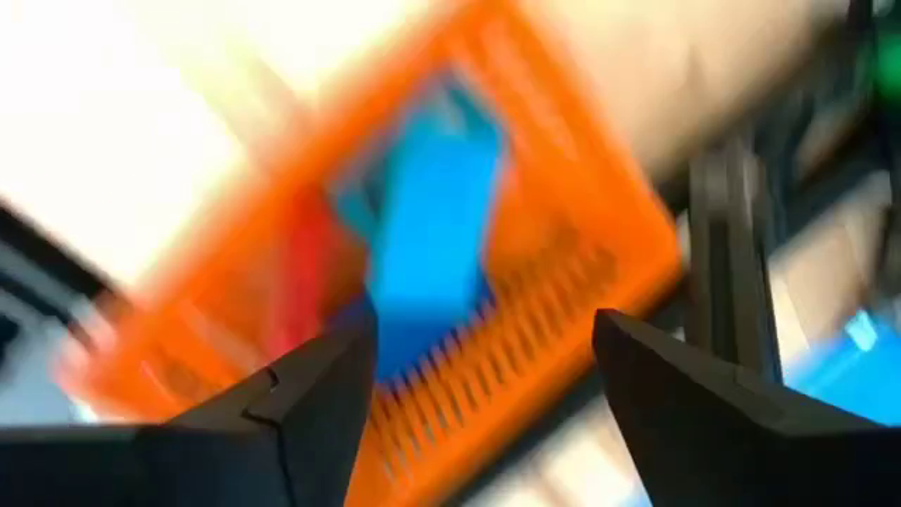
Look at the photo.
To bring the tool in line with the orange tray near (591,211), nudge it right.
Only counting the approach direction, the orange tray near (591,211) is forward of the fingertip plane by 7.2 cm.
